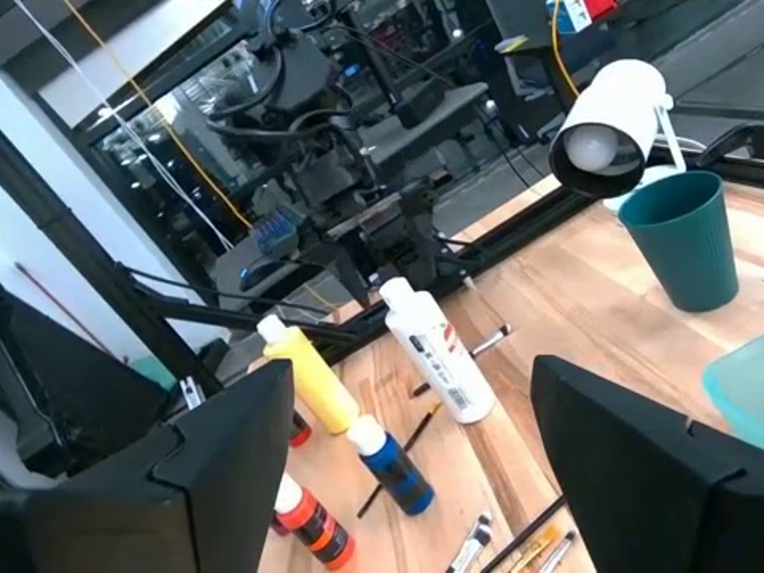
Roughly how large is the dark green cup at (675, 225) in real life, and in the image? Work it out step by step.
Actual size ≈ 12.2 cm
Opposite edges: (668, 178), (688, 311)
Size in pixels = √((688 − 668)² + (311 − 178)²) = 134 px
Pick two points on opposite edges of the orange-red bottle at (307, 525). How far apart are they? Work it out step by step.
Actual size ≈ 3.2 cm
Opposite edges: (297, 536), (325, 508)
Size in pixels = √((325 − 297)² + (536 − 508)²) = 40 px
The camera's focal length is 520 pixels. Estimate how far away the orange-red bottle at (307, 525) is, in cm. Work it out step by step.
Distance = focal length × actual size / size in pixels = 520 × 3.2 / 40 = 41.6 cm
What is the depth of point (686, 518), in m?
0.06
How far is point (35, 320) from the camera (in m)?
2.83
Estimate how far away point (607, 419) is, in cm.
7.8
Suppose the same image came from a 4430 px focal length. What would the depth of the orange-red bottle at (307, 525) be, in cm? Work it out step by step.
Distance = focal length × actual size / size in pixels = 4430 × 3.2 / 40 = 354.4 cm
